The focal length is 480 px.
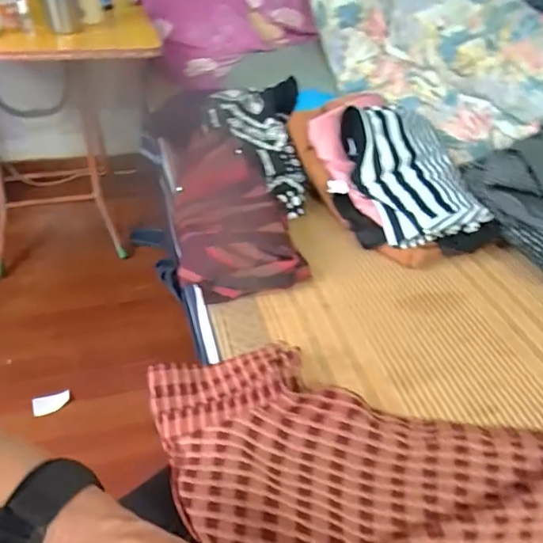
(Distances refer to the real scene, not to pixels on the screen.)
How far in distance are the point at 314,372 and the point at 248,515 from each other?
17.6cm

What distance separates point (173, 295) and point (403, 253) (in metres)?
0.670

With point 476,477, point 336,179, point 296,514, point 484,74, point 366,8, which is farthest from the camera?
point 366,8

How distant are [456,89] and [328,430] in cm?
75.8

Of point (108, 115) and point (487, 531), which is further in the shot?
point (108, 115)

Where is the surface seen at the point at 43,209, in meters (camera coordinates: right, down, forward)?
(-0.670, -0.182, 1.417)

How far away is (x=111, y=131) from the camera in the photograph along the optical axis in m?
1.376

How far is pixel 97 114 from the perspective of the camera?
130.1 cm

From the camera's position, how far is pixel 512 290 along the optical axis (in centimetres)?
62.4

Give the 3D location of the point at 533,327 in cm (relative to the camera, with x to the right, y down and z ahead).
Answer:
(31.4, 6.7, 57.8)

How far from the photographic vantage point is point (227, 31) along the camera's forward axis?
106.9cm

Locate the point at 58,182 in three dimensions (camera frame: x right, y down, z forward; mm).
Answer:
(-657, -275, 1493)

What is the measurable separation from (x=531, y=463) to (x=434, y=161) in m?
0.434

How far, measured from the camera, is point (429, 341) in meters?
0.555

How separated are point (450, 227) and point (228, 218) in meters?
0.292

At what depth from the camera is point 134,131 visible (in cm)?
138.0

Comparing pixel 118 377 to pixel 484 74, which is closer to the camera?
pixel 484 74

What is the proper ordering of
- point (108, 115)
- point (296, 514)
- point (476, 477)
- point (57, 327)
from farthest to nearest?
point (108, 115) > point (57, 327) > point (476, 477) > point (296, 514)

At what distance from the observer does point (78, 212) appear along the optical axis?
1.404 meters

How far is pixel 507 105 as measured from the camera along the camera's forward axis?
2.870 ft

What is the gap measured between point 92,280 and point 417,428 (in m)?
1.013

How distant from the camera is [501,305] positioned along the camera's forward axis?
0.602 m

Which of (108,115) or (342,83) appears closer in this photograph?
(342,83)
